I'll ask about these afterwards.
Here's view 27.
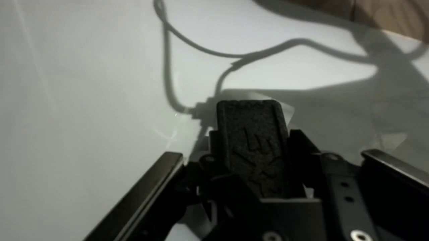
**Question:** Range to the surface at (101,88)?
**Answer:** about 15 in

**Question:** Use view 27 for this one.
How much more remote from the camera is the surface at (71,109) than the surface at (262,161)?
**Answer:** about 9 in

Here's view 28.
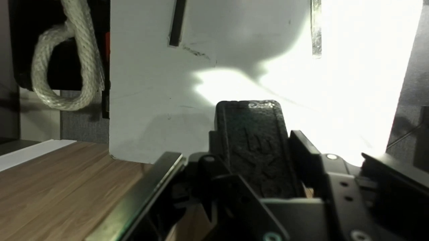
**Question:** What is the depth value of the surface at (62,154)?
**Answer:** about 40 in

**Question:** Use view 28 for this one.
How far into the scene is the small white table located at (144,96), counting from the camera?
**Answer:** about 11 in

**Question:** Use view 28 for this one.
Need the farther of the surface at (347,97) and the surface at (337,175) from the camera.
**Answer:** the surface at (347,97)

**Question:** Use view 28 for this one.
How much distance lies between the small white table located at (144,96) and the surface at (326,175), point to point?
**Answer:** about 8 in

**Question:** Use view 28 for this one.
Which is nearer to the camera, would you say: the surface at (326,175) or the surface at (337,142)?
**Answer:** the surface at (326,175)

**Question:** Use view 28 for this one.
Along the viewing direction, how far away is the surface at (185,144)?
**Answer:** about 11 in

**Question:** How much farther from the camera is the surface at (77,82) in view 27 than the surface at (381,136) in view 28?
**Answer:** 6 in

